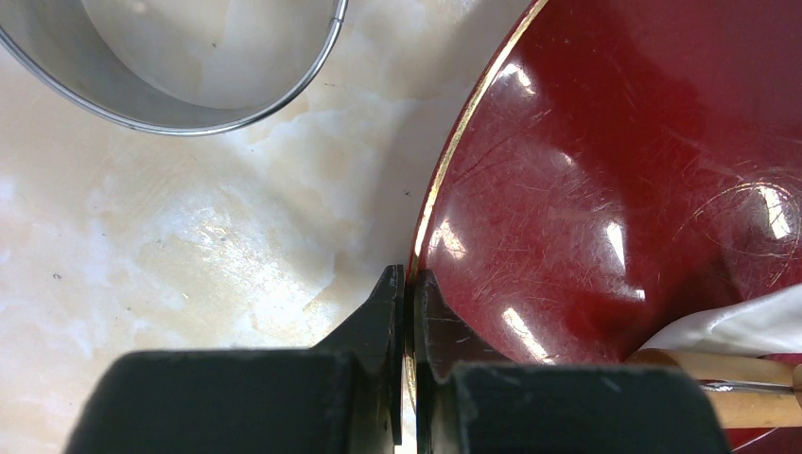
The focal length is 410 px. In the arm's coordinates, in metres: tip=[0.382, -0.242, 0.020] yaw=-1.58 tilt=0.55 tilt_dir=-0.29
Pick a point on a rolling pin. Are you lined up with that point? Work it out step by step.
Rolling pin: at (750, 387)
Where the gripper would land: (406, 276)
Offset right in the image ~ 0.124 m
Offset up in the image ~ -0.038 m
Image right, in the arm's axes = (cos(yaw), sin(yaw)) = (cos(-1.58), sin(-1.58)) = (-0.009, -1.000)
Image up, in the arm's axes = (-sin(yaw), cos(yaw)) = (1.000, -0.009)
Move = offset right * image right + offset up * image up = 0.124 * (-0.009, -1.000) + (-0.038) * (1.000, -0.009) = (-0.039, -0.124) m
Goal = tip + move = (0.382, -0.242) + (-0.039, -0.124) = (0.343, -0.366) m
Distance to move = sqrt((-0.039)**2 + (-0.124)**2) = 0.130 m
Lined up (within 0.02 m)? 0.130 >= 0.02, so no
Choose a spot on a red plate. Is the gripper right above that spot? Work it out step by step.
Red plate: at (611, 213)
Where the gripper would land: (406, 276)
Offset right in the image ~ 0.079 m
Offset up in the image ~ 0.022 m
Image right, in the arm's axes = (cos(yaw), sin(yaw)) = (cos(-1.58), sin(-1.58)) = (-0.009, -1.000)
Image up, in the arm's axes = (-sin(yaw), cos(yaw)) = (1.000, -0.009)
Move = offset right * image right + offset up * image up = 0.079 * (-0.009, -1.000) + 0.022 * (1.000, -0.009) = (0.021, -0.079) m
Goal = tip + move = (0.382, -0.242) + (0.021, -0.079) = (0.403, -0.321) m
Distance to move = sqrt(0.021**2 + (-0.079)**2) = 0.082 m
Lined up (within 0.02 m)? 0.082 >= 0.02, so no
